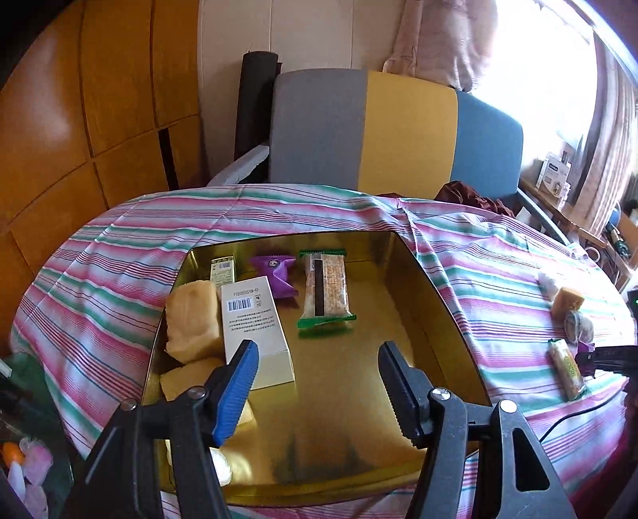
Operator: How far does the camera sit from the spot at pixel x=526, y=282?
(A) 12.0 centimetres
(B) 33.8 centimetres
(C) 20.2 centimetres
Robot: (B) 33.8 centimetres
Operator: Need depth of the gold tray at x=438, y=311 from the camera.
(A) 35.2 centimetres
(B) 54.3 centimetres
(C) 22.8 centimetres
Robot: (C) 22.8 centimetres
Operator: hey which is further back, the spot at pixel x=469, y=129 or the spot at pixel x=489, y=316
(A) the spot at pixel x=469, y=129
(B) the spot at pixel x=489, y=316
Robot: (A) the spot at pixel x=469, y=129
